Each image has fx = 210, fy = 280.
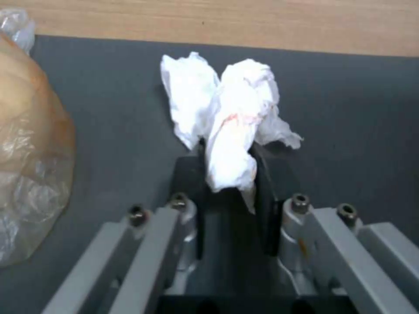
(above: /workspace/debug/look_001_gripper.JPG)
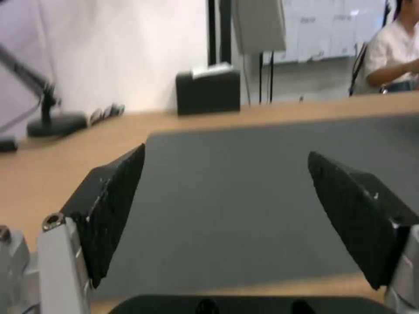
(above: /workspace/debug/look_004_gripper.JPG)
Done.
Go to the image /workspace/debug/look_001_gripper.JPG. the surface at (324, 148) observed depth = 14 centimeters
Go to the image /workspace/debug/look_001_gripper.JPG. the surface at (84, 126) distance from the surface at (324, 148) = 15 centimeters
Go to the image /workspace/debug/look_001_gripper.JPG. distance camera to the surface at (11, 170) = 10 centimeters
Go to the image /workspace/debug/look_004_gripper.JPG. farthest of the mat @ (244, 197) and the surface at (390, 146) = The surface at (390, 146)
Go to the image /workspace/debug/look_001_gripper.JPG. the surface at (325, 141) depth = 14 centimeters
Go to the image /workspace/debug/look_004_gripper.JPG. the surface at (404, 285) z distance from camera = 7 centimeters
